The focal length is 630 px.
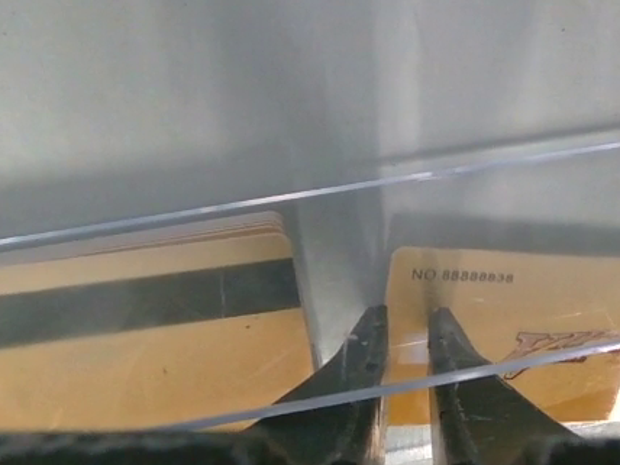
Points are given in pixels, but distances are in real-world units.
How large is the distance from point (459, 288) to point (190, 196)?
6.7cm

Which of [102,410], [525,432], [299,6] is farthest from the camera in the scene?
[102,410]

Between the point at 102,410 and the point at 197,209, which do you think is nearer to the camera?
the point at 197,209

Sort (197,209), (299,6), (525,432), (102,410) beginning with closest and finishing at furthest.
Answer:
(525,432) → (299,6) → (197,209) → (102,410)

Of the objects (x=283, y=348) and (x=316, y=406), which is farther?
(x=283, y=348)

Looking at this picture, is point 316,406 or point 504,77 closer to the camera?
point 316,406

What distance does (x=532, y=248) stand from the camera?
0.15 m

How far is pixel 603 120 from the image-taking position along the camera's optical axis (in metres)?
0.13

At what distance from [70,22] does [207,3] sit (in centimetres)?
2.4

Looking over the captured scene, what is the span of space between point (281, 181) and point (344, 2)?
3.9cm

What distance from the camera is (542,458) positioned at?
33 millimetres

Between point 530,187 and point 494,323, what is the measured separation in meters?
0.04

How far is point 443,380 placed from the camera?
0.323ft

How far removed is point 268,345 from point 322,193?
42 millimetres

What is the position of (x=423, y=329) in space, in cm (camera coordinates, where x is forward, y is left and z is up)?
(15.6, -2.9, -2.5)

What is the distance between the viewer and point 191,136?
0.13 metres

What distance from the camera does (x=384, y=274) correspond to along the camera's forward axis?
148 mm

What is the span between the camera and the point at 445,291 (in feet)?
0.49

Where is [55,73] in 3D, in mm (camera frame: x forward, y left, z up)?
(125, 46, 29)

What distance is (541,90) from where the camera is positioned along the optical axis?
0.414 ft

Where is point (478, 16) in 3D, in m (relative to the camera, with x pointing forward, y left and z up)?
(0.119, -0.033, 0.042)

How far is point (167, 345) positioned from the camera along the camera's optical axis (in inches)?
6.08
